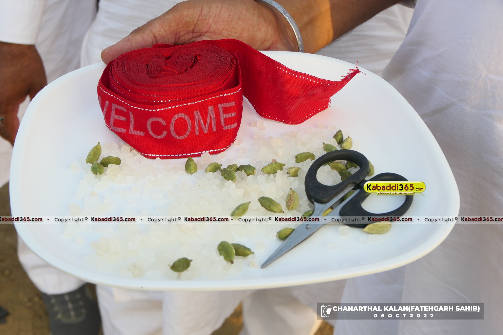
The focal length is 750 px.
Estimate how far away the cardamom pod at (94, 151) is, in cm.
53.4
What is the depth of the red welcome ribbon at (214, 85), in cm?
57.2
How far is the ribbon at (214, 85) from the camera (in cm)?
57.2
